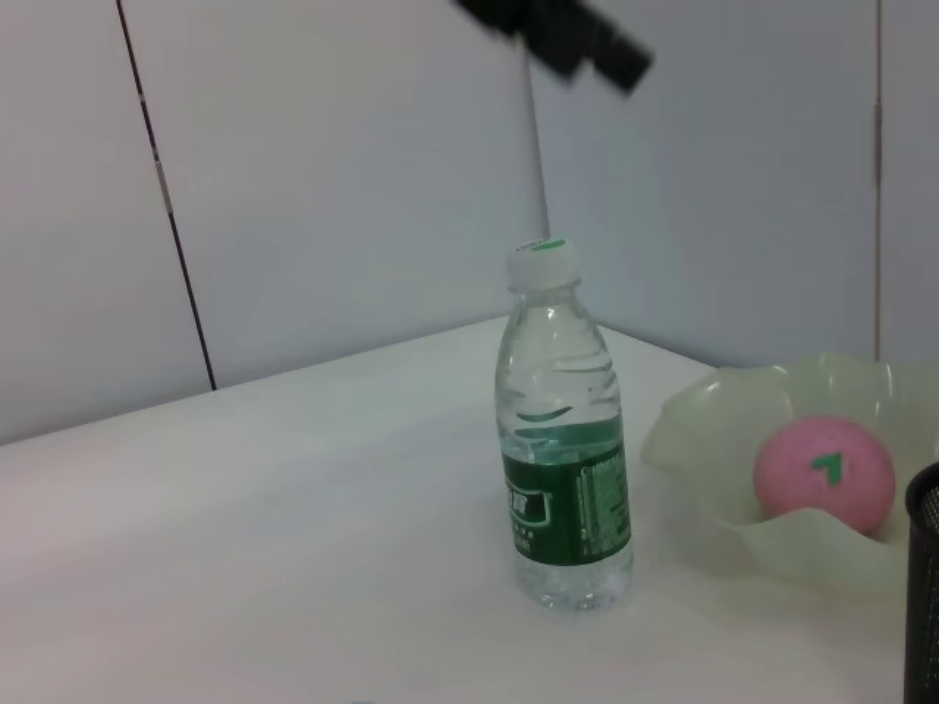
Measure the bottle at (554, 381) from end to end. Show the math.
Physical size ≈ 17.7 cm
Edges: (542, 242), (576, 608)
Apparent size = √((576 − 542)² + (608 − 242)²) = 368 px
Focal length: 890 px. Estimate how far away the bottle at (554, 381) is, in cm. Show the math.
Distance from the camera = focal length × physical size / apparent size = 890 × 17.7 / 368 = 42.8 cm
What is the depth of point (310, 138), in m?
0.82
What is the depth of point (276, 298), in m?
0.85
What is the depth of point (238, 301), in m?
0.84
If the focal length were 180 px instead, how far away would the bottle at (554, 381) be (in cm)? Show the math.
Distance from the camera = focal length × physical size / apparent size = 180 × 17.7 / 368 = 8.7 cm
